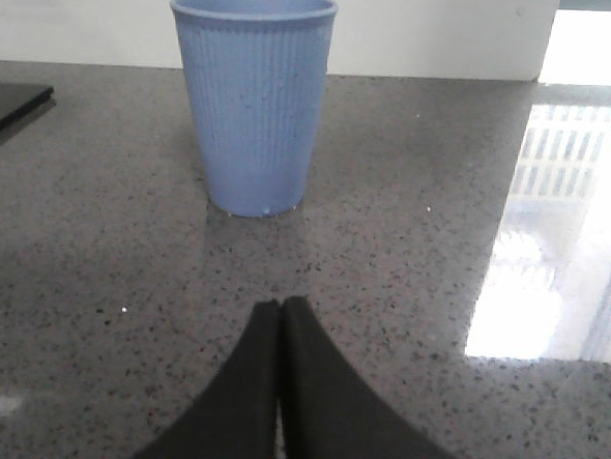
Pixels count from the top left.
How far must you still advance to be level with the pale blue ribbed cup (millimetres)? No need to be exact.
Answer: The fingertips would draw level with the pale blue ribbed cup after a forward move of 142 millimeters.
Side offset from my fingertips to the pale blue ribbed cup (millimetres)? No need to be exact.
Answer: The TCP must translate sideways to align with the pale blue ribbed cup, by 11 millimeters left.
